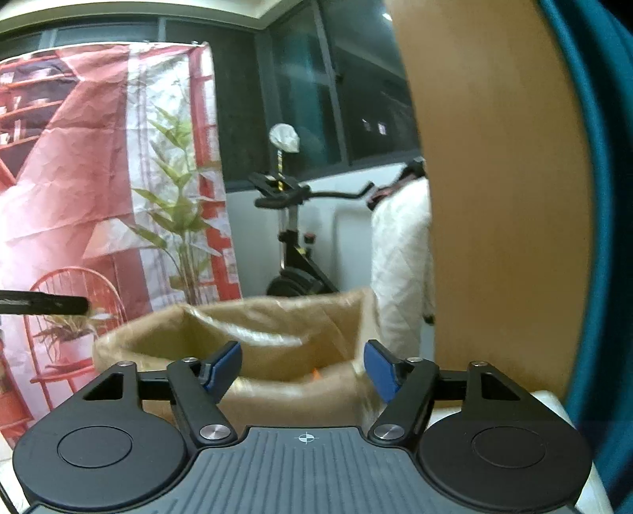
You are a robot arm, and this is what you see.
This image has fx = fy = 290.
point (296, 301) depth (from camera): 404mm.
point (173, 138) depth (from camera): 1047mm.
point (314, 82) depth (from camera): 1686mm.
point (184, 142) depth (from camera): 1080mm.
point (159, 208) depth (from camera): 1045mm.
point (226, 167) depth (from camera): 1791mm.
